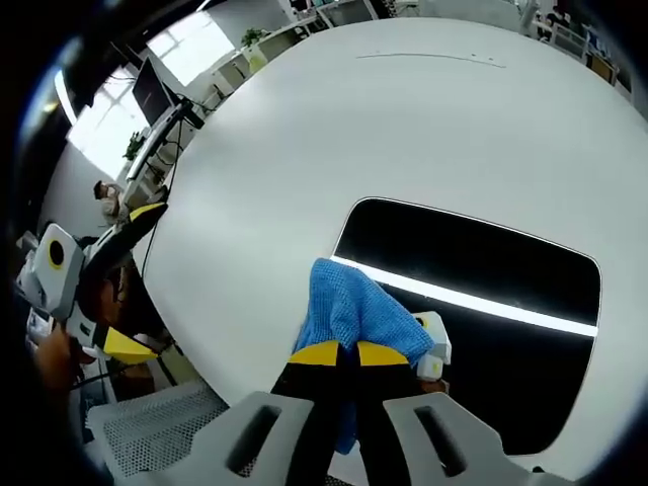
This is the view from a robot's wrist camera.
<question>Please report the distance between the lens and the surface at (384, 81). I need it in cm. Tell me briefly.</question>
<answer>From where the picture was taken, the surface at (384, 81) is about 24.0cm away.</answer>
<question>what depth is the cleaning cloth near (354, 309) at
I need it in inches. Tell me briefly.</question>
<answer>The depth of the cleaning cloth near (354, 309) is 4.5in.</answer>
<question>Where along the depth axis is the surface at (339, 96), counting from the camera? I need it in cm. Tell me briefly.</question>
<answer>The surface at (339, 96) lies at roughly 25.6cm from the camera.</answer>
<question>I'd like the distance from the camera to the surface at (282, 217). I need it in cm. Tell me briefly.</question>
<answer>The distance from the camera to the surface at (282, 217) is 20.1cm.</answer>
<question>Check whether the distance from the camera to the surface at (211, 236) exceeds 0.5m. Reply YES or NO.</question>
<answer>NO.</answer>
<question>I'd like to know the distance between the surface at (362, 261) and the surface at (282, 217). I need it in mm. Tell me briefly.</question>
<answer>Going straight from the surface at (362, 261) to the surface at (282, 217) covers 94mm.</answer>
